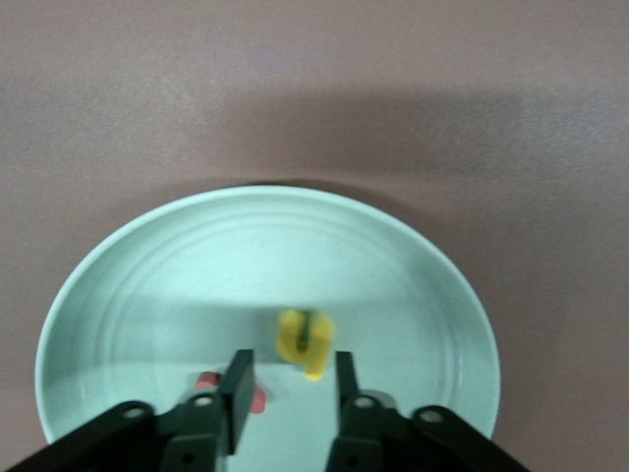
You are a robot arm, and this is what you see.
Query: Checking: how far is the spot at [4, 324] from my camera right now (inches)? Reply in plain English.
Result: In this image, the depth of the spot at [4, 324] is roughly 7.1 inches.
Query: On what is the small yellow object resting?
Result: On the pale green plate
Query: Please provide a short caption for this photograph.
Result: A robotic gripper is positioned over small objects on a round dish.
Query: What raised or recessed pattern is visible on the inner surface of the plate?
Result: Faint concentric rings
Query: From the camera, how far is the plate @ [147, 285] (inches)? Reply in plain English.
Result: In camera coordinates, the plate @ [147, 285] has a depth of 6.6 inches.
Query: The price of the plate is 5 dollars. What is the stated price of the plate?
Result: The stated price of the plate is 5 dollars.
